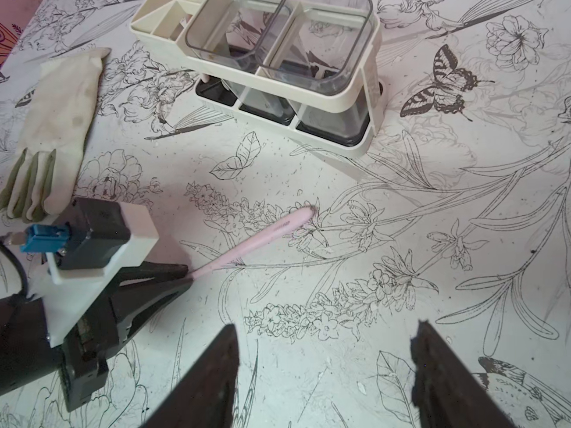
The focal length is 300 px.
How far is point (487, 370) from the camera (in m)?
0.215
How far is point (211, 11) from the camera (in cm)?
26.7
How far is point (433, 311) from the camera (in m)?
0.236
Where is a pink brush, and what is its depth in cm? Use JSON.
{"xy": [298, 217], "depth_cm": 28.9}
